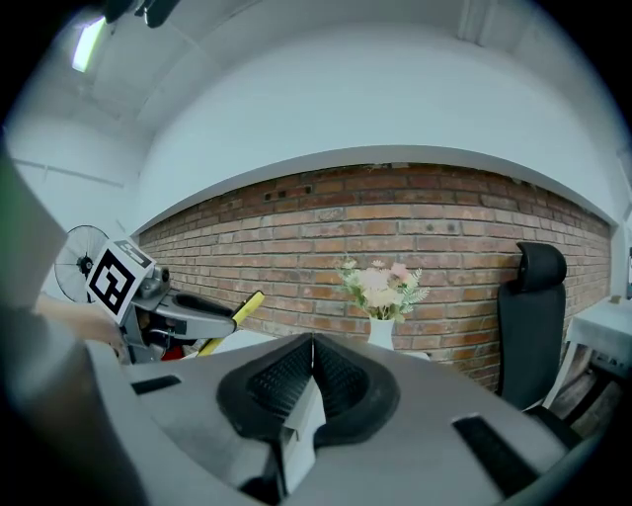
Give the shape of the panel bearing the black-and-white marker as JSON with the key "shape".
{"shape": "square"}
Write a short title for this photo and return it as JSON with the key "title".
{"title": "Gripper's View of a Room with a Brick Wall"}
Distance of the spot at (367, 321) from the lens? Use a full sentence.
Relative to the camera, the spot at (367, 321) sits at a depth of 48.5 cm.
Estimate the distance from the camera to the point at (239, 312). Use a full sentence.
In this image, the depth of the point at (239, 312) is roughly 18.2 cm.
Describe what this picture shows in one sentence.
A wide-angle view from a gripper shows its dark jaws in front of a brick wall, with a vase of flowers, a black office chair, a fan and another device bearing a black-and-white marker.
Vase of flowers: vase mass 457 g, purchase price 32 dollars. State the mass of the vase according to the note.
457 g
I'd like the distance from the camera to the spot at (225, 257). Use a full sentence.
The z-distance from the camera to the spot at (225, 257) is 68.7 cm.
